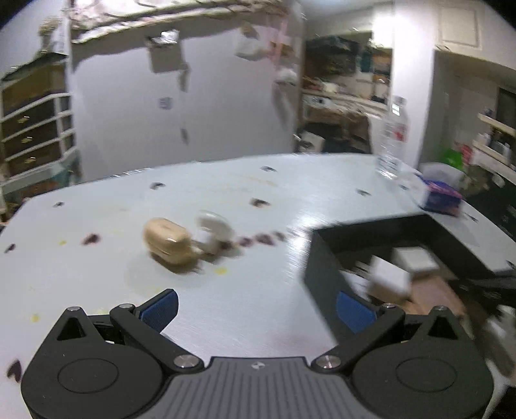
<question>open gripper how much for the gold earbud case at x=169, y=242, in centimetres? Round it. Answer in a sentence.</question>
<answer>The span of the gold earbud case at x=169, y=242 from edge to edge is 5 cm.</answer>
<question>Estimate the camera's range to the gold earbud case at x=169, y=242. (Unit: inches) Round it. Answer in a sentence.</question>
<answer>Relative to the camera, the gold earbud case at x=169, y=242 sits at a depth of 10 in.</answer>
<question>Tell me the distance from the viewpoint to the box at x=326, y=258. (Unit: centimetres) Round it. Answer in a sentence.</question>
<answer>From where the picture was taken, the box at x=326, y=258 is about 20 cm away.</answer>
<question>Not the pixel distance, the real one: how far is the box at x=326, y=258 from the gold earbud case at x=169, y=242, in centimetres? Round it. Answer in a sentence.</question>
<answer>The vector from the box at x=326, y=258 to the gold earbud case at x=169, y=242 has a length of 17 cm.</answer>
